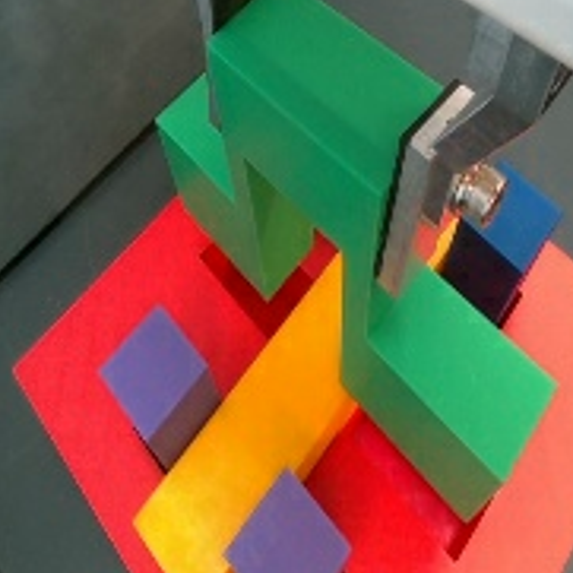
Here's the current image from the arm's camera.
how far away is point (501, 83) from the camera in this shot
I need it in mm.
=> approx. 92 millimeters
Between point (390, 333) and point (36, 394), how far is it, in mm?
=> approx. 175 millimeters
Who is nearer to the camera, point (36, 394) or point (390, 333)?
=> point (390, 333)
Where along the depth axis is point (375, 520), counting from the camera, in mm?
=> approx. 213 millimeters
